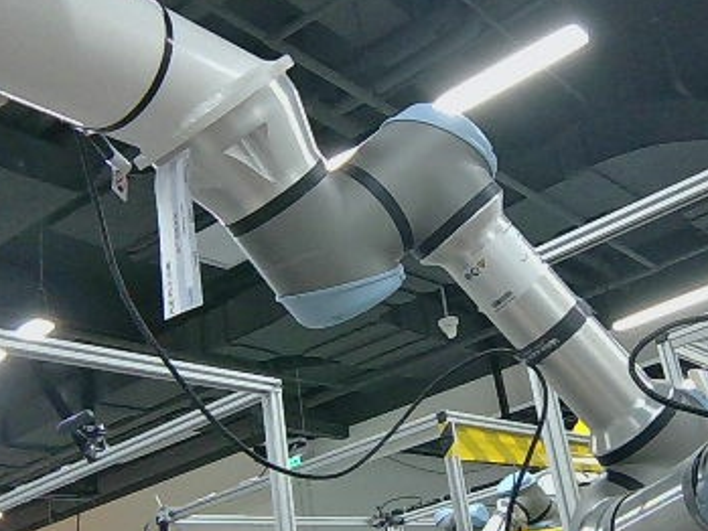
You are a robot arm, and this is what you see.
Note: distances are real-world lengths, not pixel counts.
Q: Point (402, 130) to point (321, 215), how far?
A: 141 mm
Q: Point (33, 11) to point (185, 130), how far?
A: 151 mm
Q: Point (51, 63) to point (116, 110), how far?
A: 66 mm
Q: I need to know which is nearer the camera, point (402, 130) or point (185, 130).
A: Point (185, 130) is the nearer one.
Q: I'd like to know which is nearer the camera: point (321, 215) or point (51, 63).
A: Should be point (51, 63).
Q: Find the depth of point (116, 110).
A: Roughly 782 mm from the viewpoint.
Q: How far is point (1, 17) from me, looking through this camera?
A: The camera is 694 mm from point (1, 17).
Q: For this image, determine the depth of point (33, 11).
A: 709 mm, roughly.
